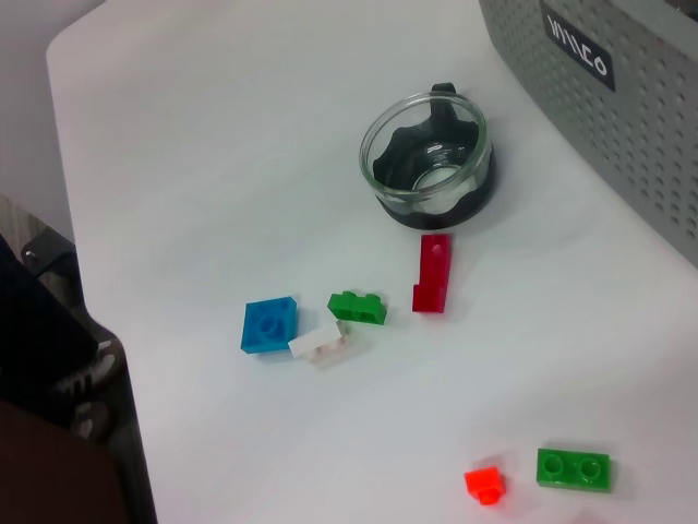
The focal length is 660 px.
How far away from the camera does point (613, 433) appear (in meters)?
0.31

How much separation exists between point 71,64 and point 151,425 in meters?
0.43

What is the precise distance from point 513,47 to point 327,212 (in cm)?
15.4

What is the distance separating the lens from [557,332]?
34.3cm

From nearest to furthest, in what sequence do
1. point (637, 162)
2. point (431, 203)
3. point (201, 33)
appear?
point (637, 162) → point (431, 203) → point (201, 33)

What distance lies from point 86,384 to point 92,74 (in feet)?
2.92

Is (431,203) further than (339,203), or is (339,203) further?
(339,203)

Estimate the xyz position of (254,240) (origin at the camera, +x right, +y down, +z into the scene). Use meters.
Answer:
(-0.070, -0.017, 0.460)

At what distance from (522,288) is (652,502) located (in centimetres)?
12.2

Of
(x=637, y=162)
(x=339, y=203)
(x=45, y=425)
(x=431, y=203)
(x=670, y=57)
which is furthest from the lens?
(x=45, y=425)

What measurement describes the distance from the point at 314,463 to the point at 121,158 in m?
0.34

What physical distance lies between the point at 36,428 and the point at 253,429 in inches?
36.46

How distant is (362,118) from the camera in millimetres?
475

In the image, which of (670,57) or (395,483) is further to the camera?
(395,483)

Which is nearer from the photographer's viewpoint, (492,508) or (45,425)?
(492,508)

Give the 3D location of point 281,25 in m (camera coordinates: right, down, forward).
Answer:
(-0.063, -0.204, 0.567)

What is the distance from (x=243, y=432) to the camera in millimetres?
389

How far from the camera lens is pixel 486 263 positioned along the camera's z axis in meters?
0.38

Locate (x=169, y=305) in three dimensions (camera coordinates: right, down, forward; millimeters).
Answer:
(-130, 28, 462)

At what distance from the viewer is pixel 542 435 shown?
0.32 meters

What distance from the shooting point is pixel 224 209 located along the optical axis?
48.7 cm

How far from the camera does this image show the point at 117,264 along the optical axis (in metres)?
0.50

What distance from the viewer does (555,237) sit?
1.212 feet
